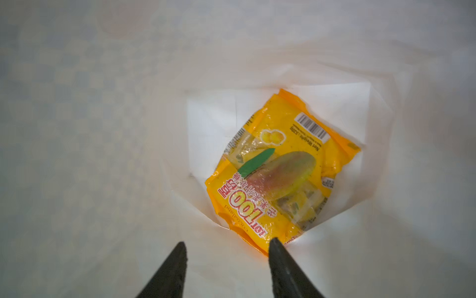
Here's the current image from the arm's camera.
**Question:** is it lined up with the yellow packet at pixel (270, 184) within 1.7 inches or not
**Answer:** no

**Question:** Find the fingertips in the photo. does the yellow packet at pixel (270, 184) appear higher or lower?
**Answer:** higher

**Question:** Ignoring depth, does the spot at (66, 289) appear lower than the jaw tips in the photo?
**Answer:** yes

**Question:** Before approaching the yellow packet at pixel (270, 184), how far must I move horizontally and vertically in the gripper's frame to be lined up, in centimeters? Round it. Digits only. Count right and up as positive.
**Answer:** 5, -4

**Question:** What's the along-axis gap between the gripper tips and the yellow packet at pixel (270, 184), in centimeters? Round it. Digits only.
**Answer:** 11

